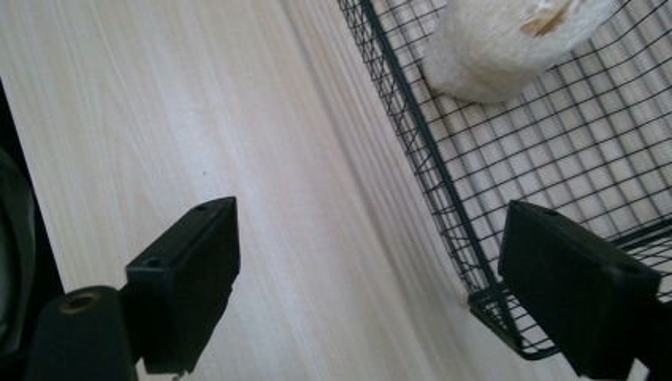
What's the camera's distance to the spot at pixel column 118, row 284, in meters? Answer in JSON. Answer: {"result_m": 0.226}
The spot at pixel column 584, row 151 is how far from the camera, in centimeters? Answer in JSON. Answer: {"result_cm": 20.5}
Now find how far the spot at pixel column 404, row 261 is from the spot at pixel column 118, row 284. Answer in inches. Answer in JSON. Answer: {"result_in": 7.4}
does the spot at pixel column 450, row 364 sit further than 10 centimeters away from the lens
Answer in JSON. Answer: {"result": true}
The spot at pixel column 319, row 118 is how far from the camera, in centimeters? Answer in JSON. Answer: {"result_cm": 22.5}
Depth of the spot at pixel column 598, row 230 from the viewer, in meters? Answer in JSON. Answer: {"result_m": 0.201}
